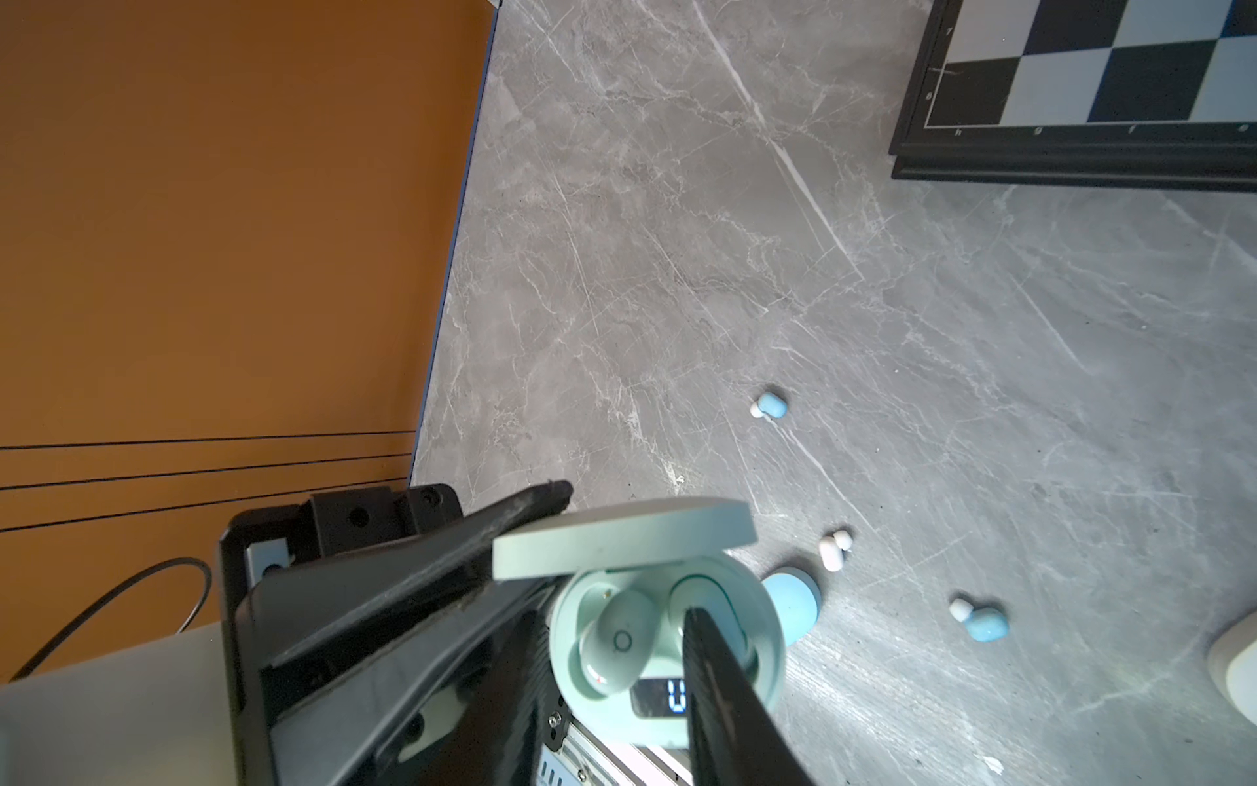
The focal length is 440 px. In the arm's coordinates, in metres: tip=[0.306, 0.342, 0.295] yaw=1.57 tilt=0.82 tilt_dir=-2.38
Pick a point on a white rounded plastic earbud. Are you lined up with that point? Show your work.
White rounded plastic earbud: at (617, 640)
Where the gripper would land if lowered vertically: (641, 611)
Offset right in the image ≈ -0.005 m
Offset up in the image ≈ -0.006 m
Image right, in the arm's axes = (cos(yaw), sin(yaw)) = (cos(1.57), sin(1.57)) = (0.001, 1.000)
Image up, in the arm's axes = (-sin(yaw), cos(yaw)) = (-1.000, 0.001)
Move = offset right × image right + offset up × image up = -0.005 × (0.001, 1.000) + (-0.006) × (-1.000, 0.001) = (0.006, -0.005) m
Goal = tip + move = (0.306, 0.342) + (0.006, -0.005) = (0.312, 0.337) m
Distance to move = √(0.006² + (-0.005)²) = 0.008 m
Lined up (within 0.02 m)? 0.008 < 0.02, so yes
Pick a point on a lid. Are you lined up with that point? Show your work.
Lid: at (652, 530)
Where the gripper would land if lowered vertically: (641, 611)
Offset right in the image ≈ 0.016 m
Offset up in the image ≈ 0.023 m
Image right, in the arm's axes = (cos(yaw), sin(yaw)) = (cos(1.57), sin(1.57)) = (0.001, 1.000)
Image up, in the arm's axes = (-sin(yaw), cos(yaw)) = (-1.000, 0.001)
Move = offset right × image right + offset up × image up = 0.016 × (0.001, 1.000) + 0.023 × (-1.000, 0.001) = (-0.023, 0.016) m
Goal = tip + move = (0.306, 0.342) + (-0.023, 0.016) = (0.283, 0.358) m
Distance to move = √((-0.023)² + 0.016²) = 0.028 m
Lined up (within 0.02 m)? 0.028 ≥ 0.02, so no
